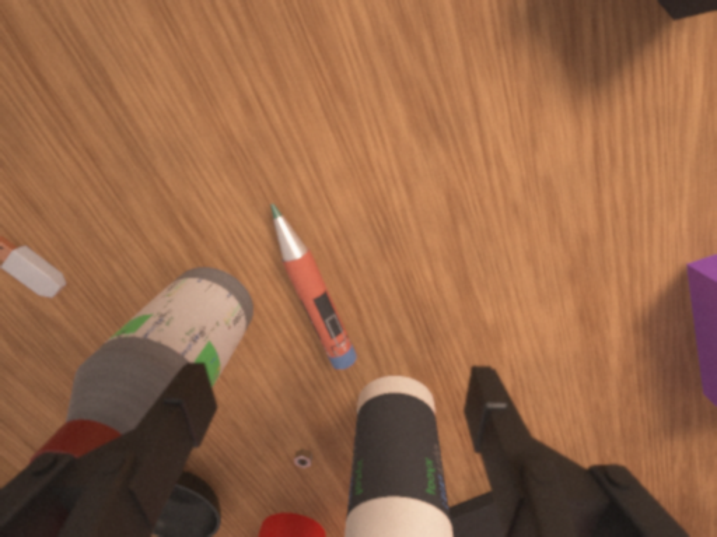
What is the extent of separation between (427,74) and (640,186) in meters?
0.12

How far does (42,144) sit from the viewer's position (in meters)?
0.20

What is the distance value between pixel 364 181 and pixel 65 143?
0.16 meters

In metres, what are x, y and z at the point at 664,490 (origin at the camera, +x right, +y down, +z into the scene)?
(0.240, 0.174, 0.281)

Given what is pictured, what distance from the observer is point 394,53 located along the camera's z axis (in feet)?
0.54

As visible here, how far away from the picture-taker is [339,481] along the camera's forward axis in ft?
1.01

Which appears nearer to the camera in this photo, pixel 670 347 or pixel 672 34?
pixel 672 34

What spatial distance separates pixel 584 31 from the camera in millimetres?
154

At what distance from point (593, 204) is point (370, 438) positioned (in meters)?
0.18

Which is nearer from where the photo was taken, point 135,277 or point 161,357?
point 161,357

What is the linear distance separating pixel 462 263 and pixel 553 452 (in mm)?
137

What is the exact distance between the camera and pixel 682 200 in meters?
0.18

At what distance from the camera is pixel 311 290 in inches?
8.04

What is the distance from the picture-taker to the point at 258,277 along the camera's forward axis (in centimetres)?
22.2

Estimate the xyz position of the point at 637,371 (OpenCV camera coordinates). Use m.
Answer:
(0.181, 0.067, 0.232)

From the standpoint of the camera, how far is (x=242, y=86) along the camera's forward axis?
174 mm

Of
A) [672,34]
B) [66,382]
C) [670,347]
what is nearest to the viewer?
[672,34]
